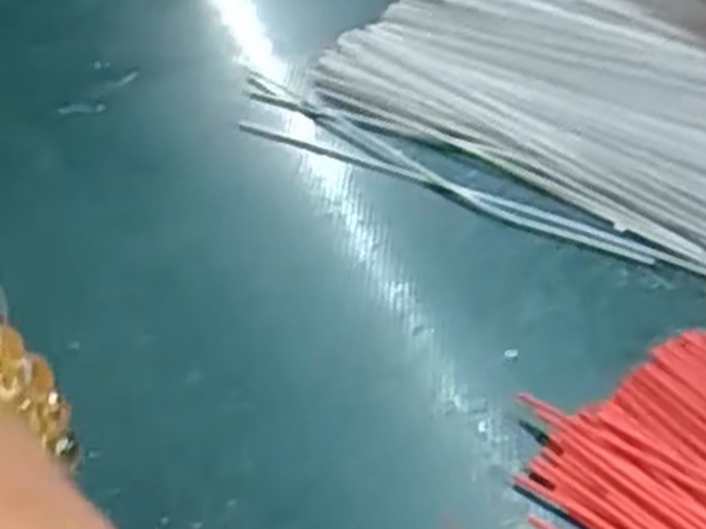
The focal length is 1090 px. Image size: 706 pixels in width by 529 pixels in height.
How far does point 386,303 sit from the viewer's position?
0.801ft

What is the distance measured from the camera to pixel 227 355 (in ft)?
0.787

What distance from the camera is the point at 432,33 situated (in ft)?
1.028

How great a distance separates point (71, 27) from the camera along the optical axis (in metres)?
0.353

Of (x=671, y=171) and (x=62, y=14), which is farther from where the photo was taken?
(x=62, y=14)

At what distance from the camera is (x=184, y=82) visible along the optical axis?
32.5 centimetres

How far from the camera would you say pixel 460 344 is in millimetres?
236

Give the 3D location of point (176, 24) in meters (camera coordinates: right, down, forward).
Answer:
(-0.054, -0.074, 0.342)

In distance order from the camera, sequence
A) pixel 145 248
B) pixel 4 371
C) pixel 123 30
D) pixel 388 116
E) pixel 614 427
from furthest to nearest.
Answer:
1. pixel 123 30
2. pixel 388 116
3. pixel 145 248
4. pixel 614 427
5. pixel 4 371

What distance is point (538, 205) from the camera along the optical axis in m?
0.268

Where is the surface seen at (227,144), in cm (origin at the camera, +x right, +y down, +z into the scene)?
(-3.4, -3.2, 29.8)

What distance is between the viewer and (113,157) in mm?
305

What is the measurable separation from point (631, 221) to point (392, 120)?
0.245 ft

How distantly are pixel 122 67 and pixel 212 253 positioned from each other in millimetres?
89

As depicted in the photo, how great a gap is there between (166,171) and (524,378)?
119 mm

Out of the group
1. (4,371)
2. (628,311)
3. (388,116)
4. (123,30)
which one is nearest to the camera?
(4,371)

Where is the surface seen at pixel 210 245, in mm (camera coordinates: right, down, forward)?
(-35, -5, 270)

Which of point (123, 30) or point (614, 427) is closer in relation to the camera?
point (614, 427)

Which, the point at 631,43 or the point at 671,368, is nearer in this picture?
the point at 671,368

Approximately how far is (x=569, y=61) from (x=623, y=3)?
32 mm

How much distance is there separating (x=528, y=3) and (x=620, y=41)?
0.101ft

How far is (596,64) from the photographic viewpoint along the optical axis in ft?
0.963
